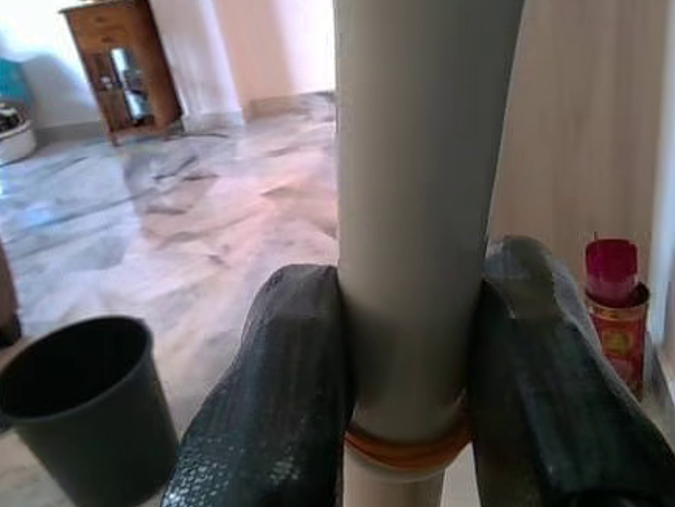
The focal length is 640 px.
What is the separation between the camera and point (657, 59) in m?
0.952

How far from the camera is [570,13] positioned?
3.099 ft

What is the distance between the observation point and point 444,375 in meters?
0.088

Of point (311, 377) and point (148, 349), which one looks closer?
point (311, 377)

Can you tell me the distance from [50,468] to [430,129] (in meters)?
1.097

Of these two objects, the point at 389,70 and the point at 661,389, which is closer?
the point at 389,70

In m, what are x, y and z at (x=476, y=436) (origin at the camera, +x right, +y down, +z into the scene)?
(0.018, 0.023, 0.080)

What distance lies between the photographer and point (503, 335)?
7.6cm

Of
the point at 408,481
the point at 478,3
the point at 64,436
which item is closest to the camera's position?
the point at 478,3

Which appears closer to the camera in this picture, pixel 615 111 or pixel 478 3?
pixel 478 3

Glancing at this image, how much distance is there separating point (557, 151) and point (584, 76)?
0.436ft

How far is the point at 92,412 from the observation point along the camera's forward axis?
93.4 centimetres

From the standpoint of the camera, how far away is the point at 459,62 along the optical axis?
0.067 metres

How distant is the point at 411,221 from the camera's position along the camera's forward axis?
7.8cm

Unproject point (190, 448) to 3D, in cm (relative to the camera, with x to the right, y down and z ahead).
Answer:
(-1.5, 2.0, 6.4)

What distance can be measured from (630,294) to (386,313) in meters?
0.999

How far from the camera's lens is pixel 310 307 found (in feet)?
0.264

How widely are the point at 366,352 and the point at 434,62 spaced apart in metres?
0.040

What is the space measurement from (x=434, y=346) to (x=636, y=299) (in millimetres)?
1003

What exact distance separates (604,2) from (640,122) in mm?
203

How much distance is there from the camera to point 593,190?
109.2cm

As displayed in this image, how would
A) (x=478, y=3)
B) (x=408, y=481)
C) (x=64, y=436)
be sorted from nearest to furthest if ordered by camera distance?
(x=478, y=3) → (x=408, y=481) → (x=64, y=436)

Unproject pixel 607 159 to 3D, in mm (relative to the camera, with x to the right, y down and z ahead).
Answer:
(457, -159, 1056)
